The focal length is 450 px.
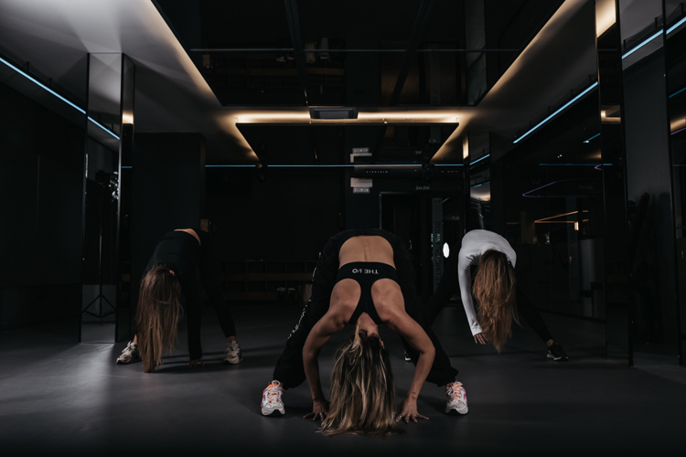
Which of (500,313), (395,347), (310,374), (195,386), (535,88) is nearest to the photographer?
(310,374)

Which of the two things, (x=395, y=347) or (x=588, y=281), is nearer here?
(x=395, y=347)

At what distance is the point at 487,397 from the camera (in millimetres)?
2615

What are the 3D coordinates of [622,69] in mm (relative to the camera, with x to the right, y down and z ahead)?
(2311, -1312, 3699)

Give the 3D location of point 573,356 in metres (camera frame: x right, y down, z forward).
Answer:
(2.01, 1.12, 3.92)

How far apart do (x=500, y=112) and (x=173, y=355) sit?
5563mm

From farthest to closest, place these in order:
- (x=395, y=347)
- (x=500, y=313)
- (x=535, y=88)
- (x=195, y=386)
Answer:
(x=535, y=88) > (x=395, y=347) > (x=500, y=313) > (x=195, y=386)

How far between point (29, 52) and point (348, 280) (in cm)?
499

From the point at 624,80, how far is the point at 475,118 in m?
3.35

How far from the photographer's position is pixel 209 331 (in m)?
5.57

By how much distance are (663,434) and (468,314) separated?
55.3 inches

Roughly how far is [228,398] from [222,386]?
333mm

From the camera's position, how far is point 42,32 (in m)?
4.44

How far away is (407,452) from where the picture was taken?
1.78 m

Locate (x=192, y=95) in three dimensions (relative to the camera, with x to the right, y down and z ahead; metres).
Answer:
(-2.04, -1.80, 6.05)

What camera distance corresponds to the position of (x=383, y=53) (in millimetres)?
5242

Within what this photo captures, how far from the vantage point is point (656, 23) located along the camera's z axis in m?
3.59

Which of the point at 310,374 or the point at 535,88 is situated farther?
the point at 535,88

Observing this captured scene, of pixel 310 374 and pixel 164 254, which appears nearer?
pixel 310 374

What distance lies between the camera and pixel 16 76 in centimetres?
540

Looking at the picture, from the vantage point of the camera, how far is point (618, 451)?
1.78 meters

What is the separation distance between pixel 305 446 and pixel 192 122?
21.0 ft

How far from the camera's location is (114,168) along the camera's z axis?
4.99m
